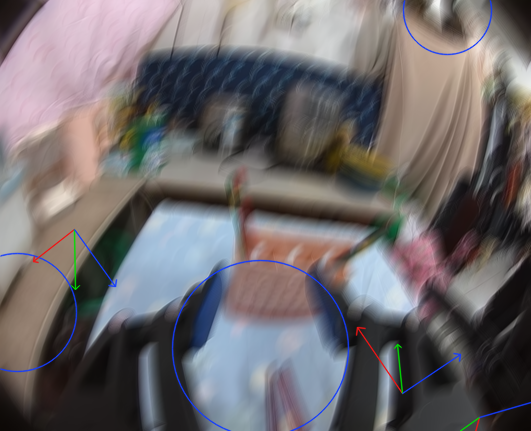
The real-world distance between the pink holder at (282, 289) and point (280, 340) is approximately 0.105 metres.
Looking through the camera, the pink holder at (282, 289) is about 0.268 metres away.
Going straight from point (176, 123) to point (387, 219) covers 1.173 metres.
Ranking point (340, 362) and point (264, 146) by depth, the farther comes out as point (264, 146).
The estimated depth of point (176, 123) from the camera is 0.894 metres.
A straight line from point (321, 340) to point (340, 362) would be 0.057 metres long.
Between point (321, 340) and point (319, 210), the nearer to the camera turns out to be point (321, 340).
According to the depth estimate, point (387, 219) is 0.903 metres from the camera.
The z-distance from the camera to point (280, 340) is 0.287 metres.
